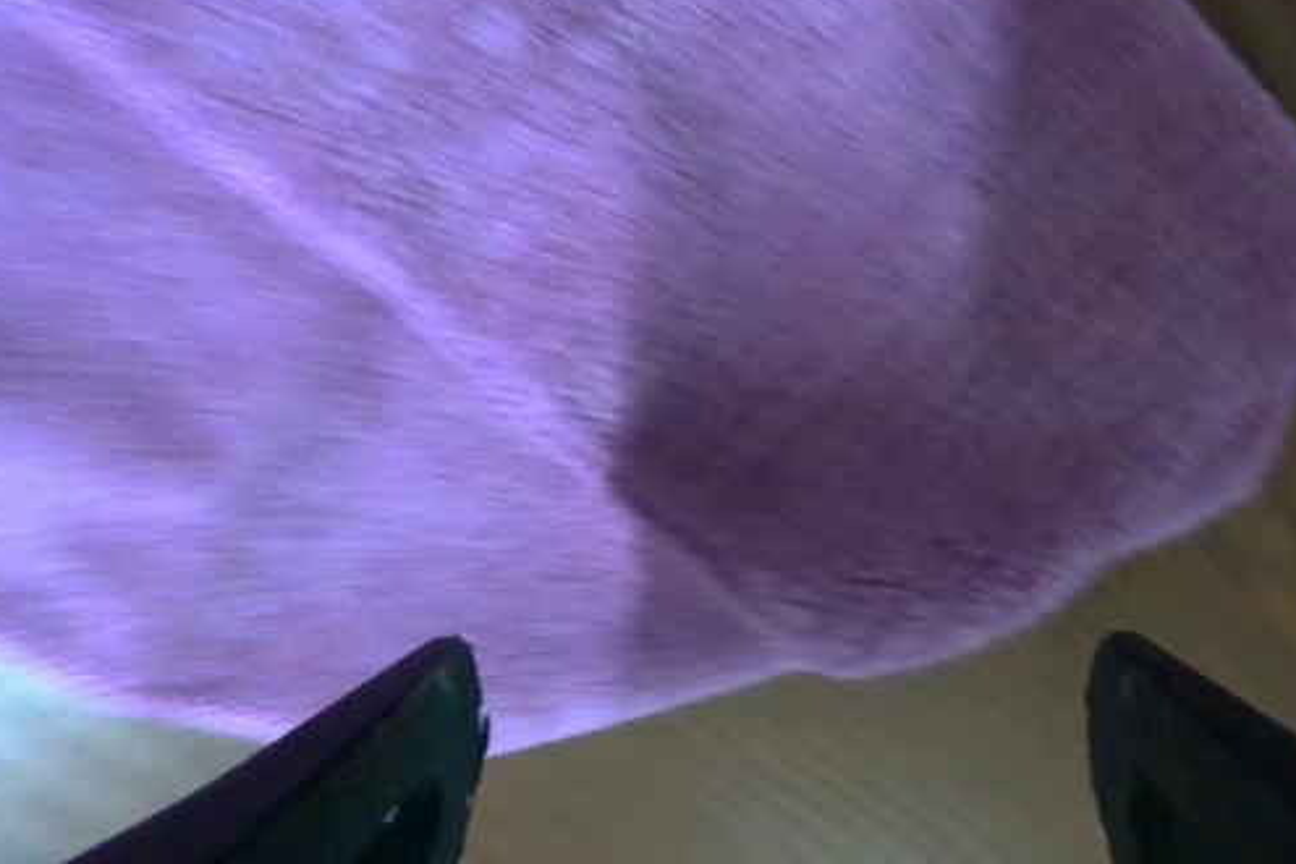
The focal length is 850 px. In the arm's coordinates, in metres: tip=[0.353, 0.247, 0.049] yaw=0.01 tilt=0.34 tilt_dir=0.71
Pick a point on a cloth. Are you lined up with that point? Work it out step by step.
Cloth: at (637, 299)
Where the gripper would land: (686, 514)
Gap right in the picture: about -0.008 m
Gap up in the picture: about 0.038 m
Picture right, in the arm's axes = (cos(yaw), sin(yaw)) = (cos(0.01), sin(0.01)) = (1.000, 0.010)
Picture up, in the arm's axes = (-sin(yaw), cos(yaw)) = (-0.010, 1.000)
Move = gap right * picture right + gap up * picture up = -0.008 * (1.000, 0.010) + 0.038 * (-0.010, 1.000) = (-0.008, 0.038) m
Goal = tip + move = (0.353, 0.247) + (-0.008, 0.038) = (0.345, 0.285) m
Distance to move = sqrt((-0.008)^2 + 0.038^2) = 0.039 m
Lined up (within 0.02 m)? 0.039 >= 0.02, so no
